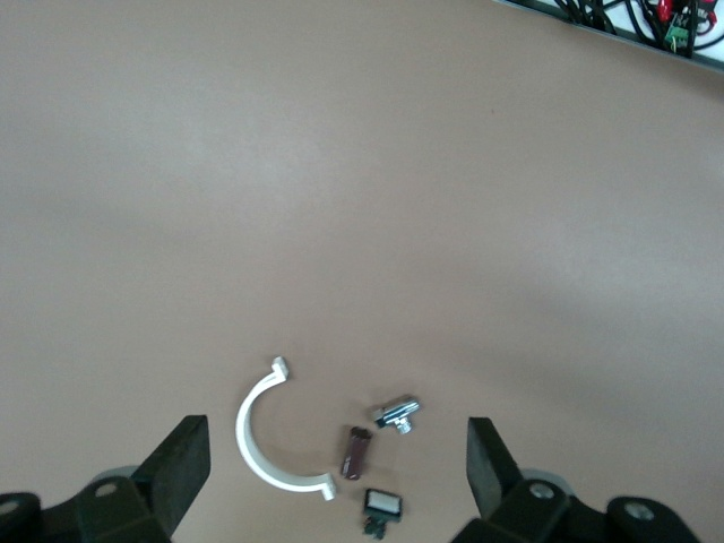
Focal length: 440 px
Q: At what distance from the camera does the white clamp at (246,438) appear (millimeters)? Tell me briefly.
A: Estimated at 576 mm.
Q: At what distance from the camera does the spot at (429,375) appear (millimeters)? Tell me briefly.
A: Estimated at 568 mm.
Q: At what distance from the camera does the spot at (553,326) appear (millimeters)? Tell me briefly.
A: Estimated at 551 mm.
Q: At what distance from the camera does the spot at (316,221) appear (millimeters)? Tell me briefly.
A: Estimated at 547 mm.
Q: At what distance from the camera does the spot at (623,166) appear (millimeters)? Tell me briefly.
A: Estimated at 520 mm.
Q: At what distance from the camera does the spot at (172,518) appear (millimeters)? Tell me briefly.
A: Estimated at 124 mm.
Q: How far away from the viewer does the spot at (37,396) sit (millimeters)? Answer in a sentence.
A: The camera is 599 mm from the spot at (37,396).
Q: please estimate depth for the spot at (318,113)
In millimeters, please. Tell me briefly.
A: Somewhere near 529 mm.
